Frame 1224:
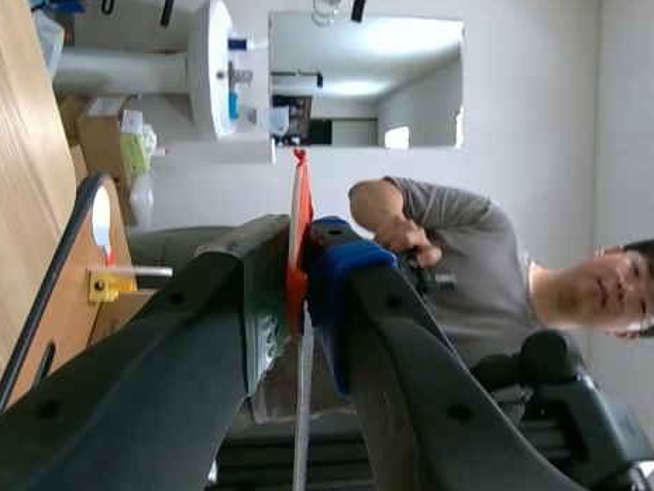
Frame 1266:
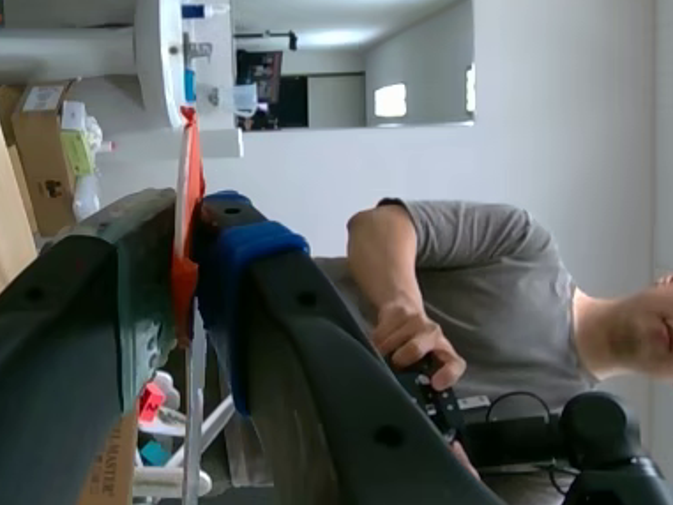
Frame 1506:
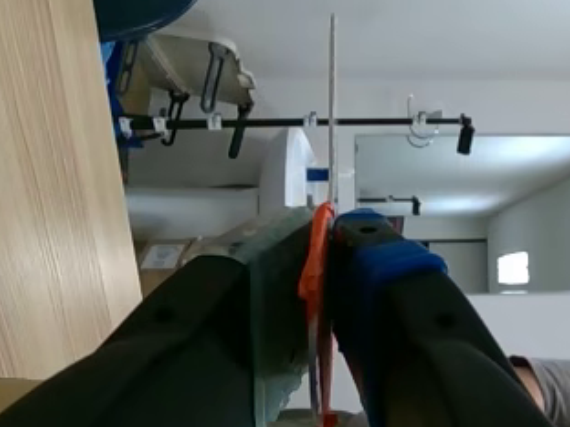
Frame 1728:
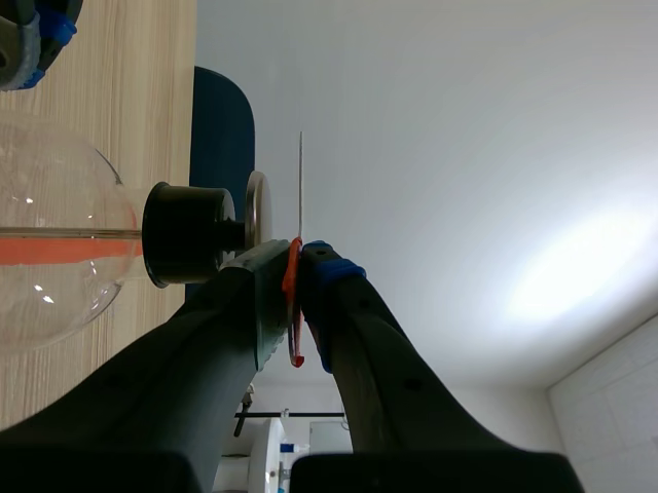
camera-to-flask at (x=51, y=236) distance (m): 0.13
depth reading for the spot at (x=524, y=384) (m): 2.49
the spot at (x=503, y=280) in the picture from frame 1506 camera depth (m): 2.84
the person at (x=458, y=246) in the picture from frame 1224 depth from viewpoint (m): 1.13
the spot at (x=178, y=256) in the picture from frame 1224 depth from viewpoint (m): 1.04
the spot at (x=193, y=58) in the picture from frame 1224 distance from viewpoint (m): 2.04
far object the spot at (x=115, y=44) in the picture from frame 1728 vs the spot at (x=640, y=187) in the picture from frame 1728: spot at (x=640, y=187) in the picture from frame 1728
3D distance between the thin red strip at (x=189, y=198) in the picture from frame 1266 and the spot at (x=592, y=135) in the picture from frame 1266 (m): 2.70
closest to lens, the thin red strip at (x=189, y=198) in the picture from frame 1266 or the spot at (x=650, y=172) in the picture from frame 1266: thin red strip at (x=189, y=198) in the picture from frame 1266
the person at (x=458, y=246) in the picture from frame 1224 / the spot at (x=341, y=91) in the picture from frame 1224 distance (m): 1.71
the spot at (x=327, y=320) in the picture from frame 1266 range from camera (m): 0.08
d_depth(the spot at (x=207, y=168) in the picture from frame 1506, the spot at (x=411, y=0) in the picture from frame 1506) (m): 0.56
